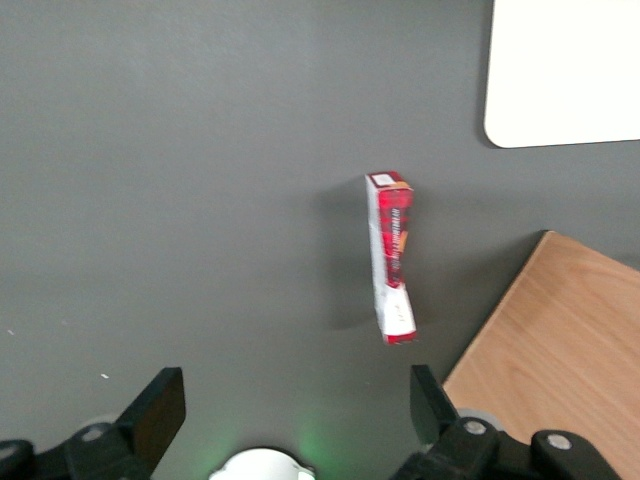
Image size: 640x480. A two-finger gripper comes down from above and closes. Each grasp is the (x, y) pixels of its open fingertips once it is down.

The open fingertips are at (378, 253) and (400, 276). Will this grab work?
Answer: No

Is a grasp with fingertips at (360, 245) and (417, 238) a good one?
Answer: Yes

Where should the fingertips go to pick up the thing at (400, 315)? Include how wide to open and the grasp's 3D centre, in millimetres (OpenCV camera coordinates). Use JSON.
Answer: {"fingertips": [[372, 268], [406, 264]], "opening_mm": 43, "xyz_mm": [85, 27, 495]}

